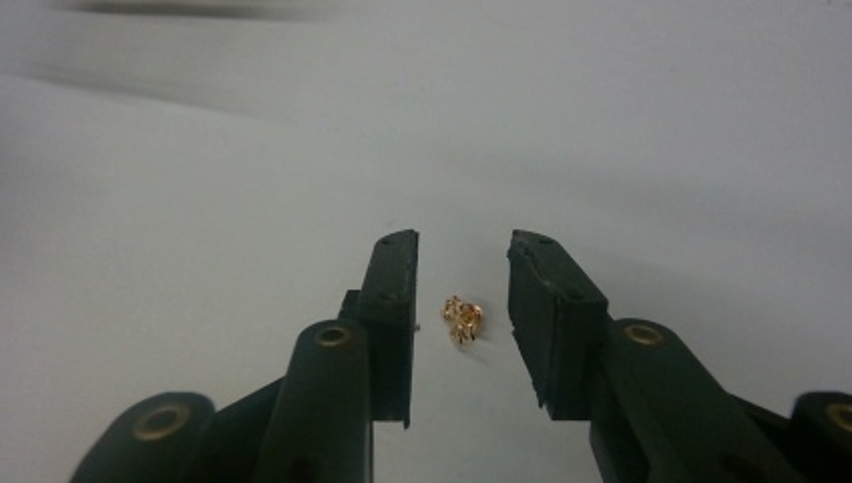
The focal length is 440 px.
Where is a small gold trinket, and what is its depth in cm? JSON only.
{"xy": [461, 320], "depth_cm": 16.2}
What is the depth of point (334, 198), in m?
0.205
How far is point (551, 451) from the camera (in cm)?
14.1
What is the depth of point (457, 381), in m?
0.158
